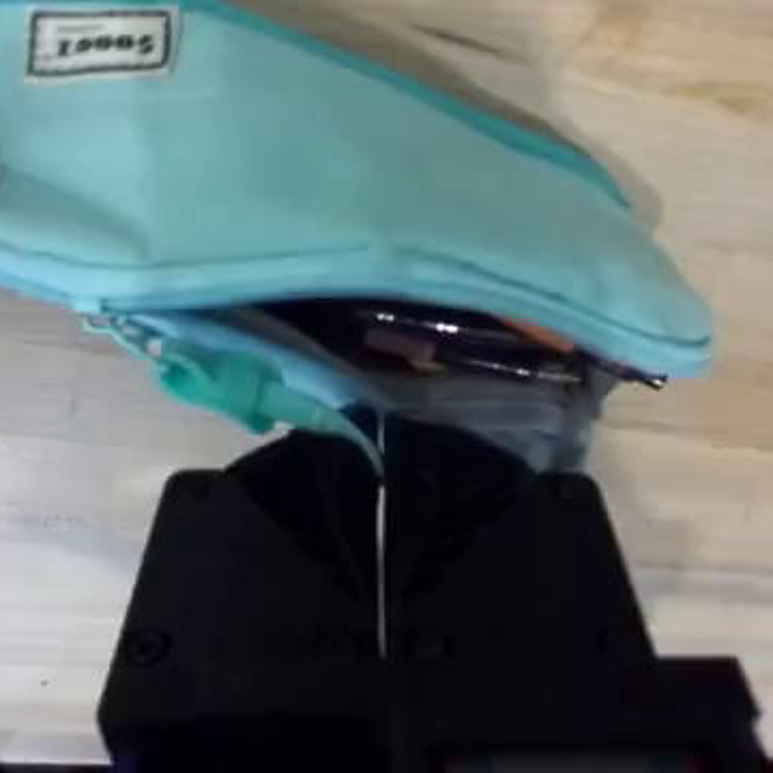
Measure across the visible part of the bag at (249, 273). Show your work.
Actual size ≈ 9.5 cm
Opposite edges: (195, 403), (342, 53)
Apparent size = √((342 - 195)² + (403 - 53)²) = 380 px
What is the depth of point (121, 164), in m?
0.17
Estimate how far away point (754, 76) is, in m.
0.25
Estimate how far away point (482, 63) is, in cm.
23.6
